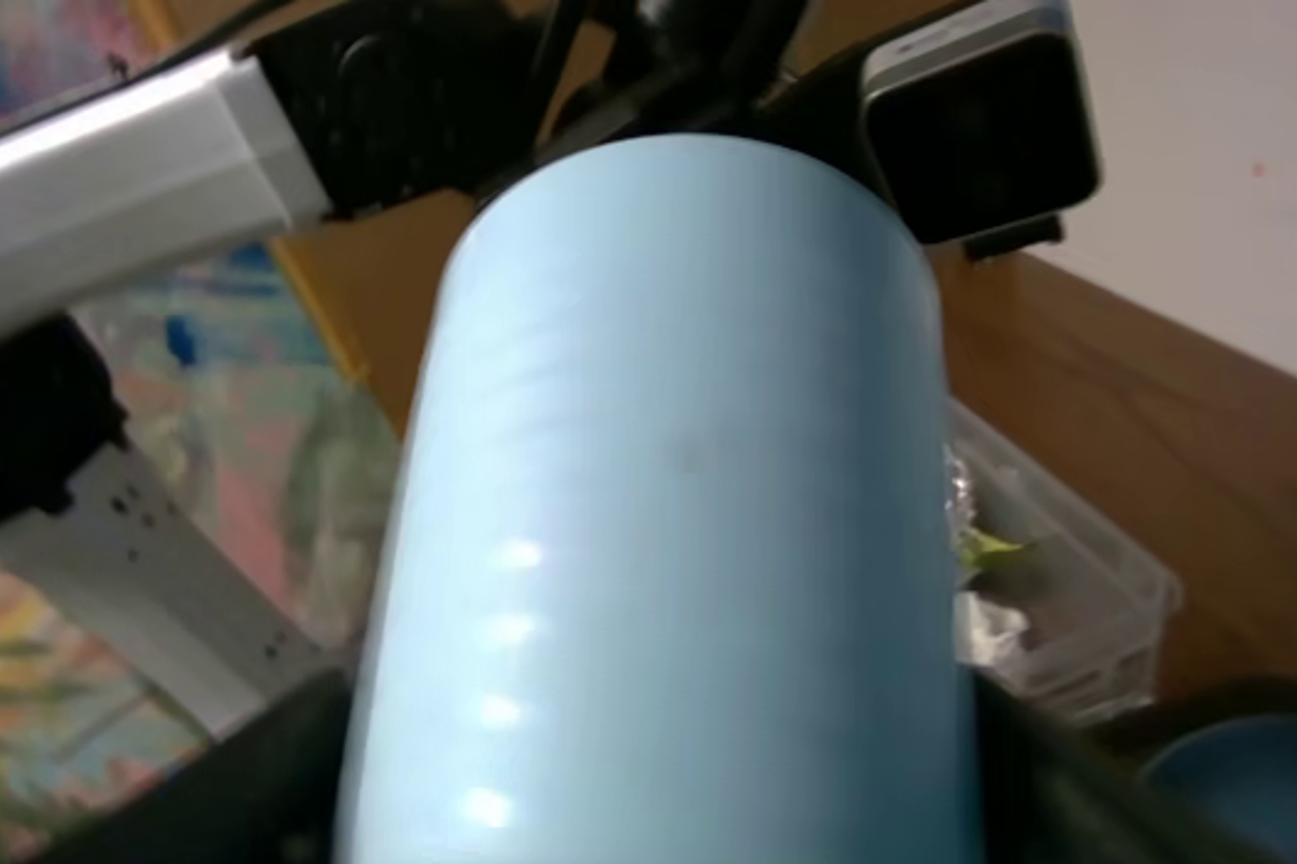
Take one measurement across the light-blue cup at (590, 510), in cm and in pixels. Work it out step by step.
Physical size ≈ 6.0 cm
Opposite edges: (397, 510), (943, 510)
Apparent size = 943 − 397 = 546 px
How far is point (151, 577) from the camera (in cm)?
35.2
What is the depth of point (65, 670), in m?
1.099
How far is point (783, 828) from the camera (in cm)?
6.2
